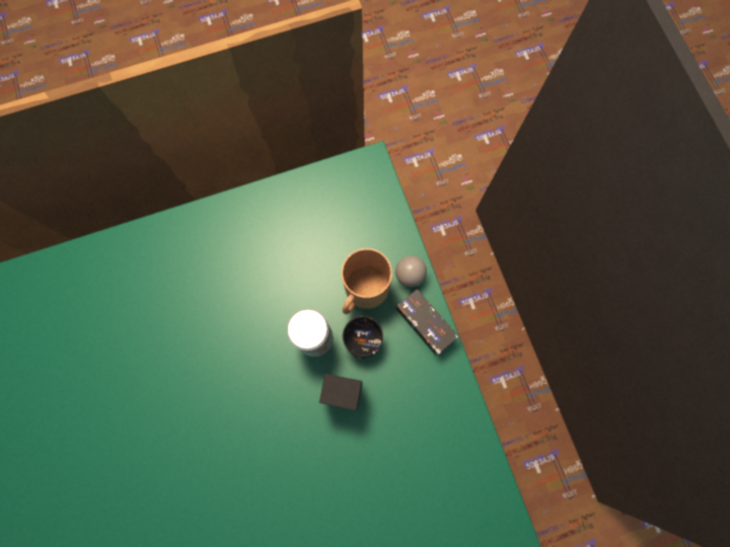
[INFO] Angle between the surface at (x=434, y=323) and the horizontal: 0 deg
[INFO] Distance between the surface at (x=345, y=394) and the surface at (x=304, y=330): 118 millimetres
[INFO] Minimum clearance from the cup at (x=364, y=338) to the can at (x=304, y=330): 18 millimetres
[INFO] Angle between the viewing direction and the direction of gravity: 14 deg
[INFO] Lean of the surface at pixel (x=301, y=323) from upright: 90 deg
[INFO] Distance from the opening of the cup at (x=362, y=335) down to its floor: 49 millimetres
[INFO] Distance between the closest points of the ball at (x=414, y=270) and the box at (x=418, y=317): 7 millimetres
